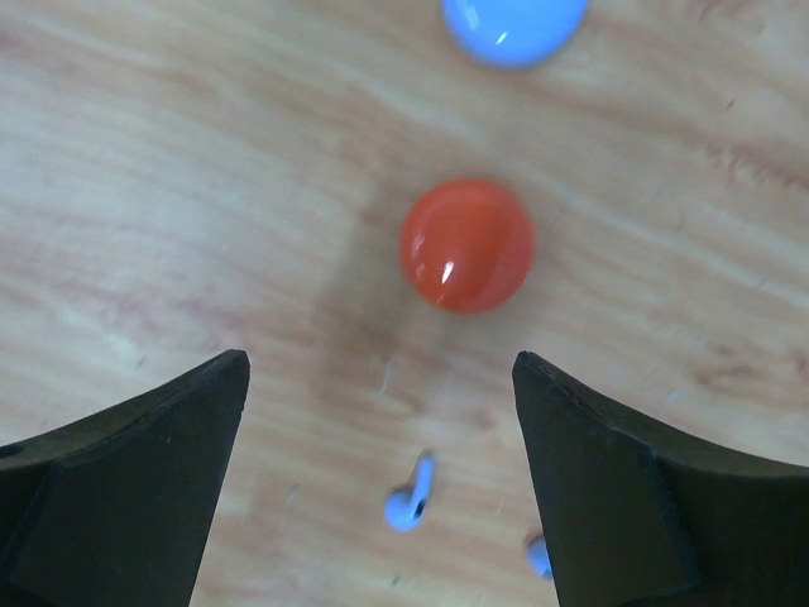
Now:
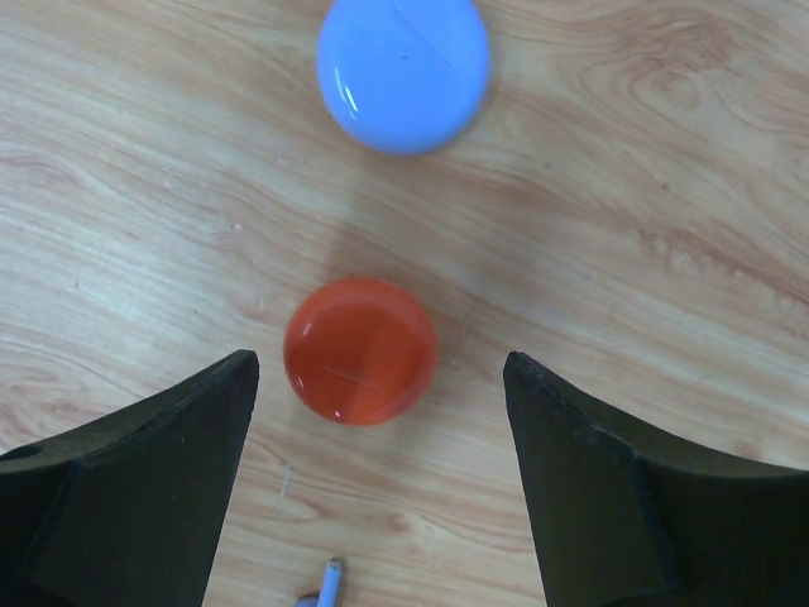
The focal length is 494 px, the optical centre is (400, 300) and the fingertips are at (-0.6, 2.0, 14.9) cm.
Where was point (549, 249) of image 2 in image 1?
[628, 162]
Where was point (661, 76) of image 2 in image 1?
[731, 4]
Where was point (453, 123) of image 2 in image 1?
[553, 38]
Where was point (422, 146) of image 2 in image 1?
[525, 61]
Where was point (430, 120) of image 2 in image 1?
[539, 32]
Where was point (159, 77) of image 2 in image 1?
out of view
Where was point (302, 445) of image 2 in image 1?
[404, 343]
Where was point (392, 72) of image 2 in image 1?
out of view
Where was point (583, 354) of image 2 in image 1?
[655, 260]
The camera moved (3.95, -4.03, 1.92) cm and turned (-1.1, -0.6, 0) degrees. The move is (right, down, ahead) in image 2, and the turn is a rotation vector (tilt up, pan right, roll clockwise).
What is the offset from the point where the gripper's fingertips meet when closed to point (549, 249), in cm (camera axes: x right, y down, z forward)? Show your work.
Match in image 1: (628, 162)
Lens distortion: small
Corrected for the turn = (628, 162) rotated by (1.1, 0.6, 0) degrees = (636, 151)
Disparity in y = 151 − 249 = -98 px
Pixels from centre = 151 − 300 = -149 px
Depth = (focal length × move down − pixels from centre × move ahead) / disparity = (494 × (-4.03) − (-149) × 1.92) / (-98) = (-1990.82 − (-286.08)) / (-98) = -1704.74 / (-98) = 17.4 cm
Right of the camera = (x − centre x) × depth / focal length = (549 − 400) × 17.4 / 494 = 5.2 cm
Down from the camera = (y − centre y) × depth / focal length = (249 − 300) × 17.4 / 494 = -1.8 cm
From the fingertips = (right, down, depth) − fingertips = (5.2, -1.8, 17.4) − (-0.6, 2.0, 14.9) = (5.8, -3.8, 2.5) cm
Would closing now pinch that exact spot? no
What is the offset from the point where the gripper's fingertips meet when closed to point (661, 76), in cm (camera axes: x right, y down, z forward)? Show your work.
Match in image 1: (731, 4)
Lens distortion: small
Corrected for the turn = (731, 4) rotated by (1.1, 0.6, 0) degrees = (743, -11)
Disparity in y = -11 − 76 = -87 px
Pixels from centre = -11 − 300 = -311 px
Depth = (focal length × move down − pixels from centre × move ahead) / disparity = (494 × (-4.03) − (-311) × 1.92) / (-87) = (-1990.82 − (-597.12)) / (-87) = -1393.7 / (-87) = 16.0 cm
Right of the camera ≈ 8.6 cm
Down from the camera ≈ -7.4 cm
From the fingertips = (right, down, depth) − fingertips = (8.6, -7.4, 16.0) − (-0.6, 2.0, 14.9) = (9.2, -9.4, 1.1) cm
Would closing now pinch that exact spot? no
